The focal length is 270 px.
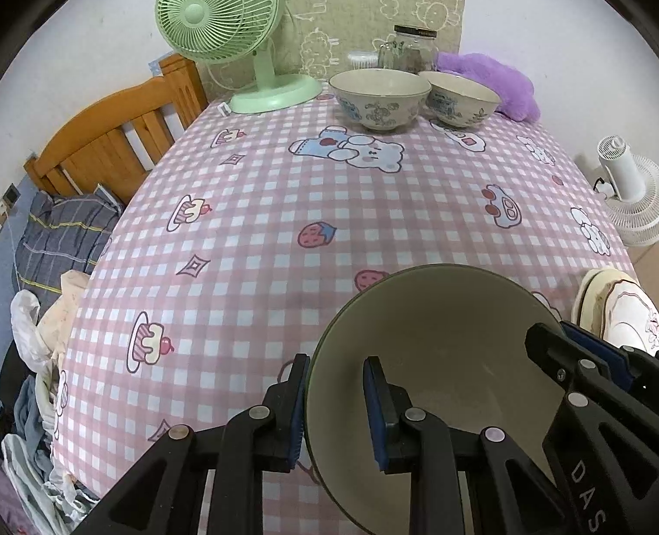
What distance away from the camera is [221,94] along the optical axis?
49.3 cm

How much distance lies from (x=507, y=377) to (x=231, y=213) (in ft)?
0.85

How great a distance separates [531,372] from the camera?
0.10m

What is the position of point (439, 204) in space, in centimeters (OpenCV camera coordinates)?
(10.5, -6.2, 23.6)

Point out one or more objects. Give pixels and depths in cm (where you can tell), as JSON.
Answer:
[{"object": "glass jar", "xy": [412, 49]}, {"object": "purple plush", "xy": [488, 77]}, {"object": "worktop", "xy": [289, 199], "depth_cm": 24.8}, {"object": "green fan", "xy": [229, 38]}]

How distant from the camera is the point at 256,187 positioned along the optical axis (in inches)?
10.36

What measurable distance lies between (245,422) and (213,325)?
0.434 ft

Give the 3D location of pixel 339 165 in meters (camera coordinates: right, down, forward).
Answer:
(0.010, -0.110, 0.274)

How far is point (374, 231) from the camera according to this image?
0.721 ft

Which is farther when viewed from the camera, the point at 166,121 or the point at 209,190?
the point at 166,121

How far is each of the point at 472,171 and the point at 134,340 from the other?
0.39 m

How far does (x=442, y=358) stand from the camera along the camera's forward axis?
0.412 ft

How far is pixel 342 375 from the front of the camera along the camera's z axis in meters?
0.10

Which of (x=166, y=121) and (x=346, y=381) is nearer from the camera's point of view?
(x=346, y=381)

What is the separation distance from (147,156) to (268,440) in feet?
2.79

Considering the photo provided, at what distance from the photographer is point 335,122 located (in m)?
0.34

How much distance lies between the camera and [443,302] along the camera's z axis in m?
0.12
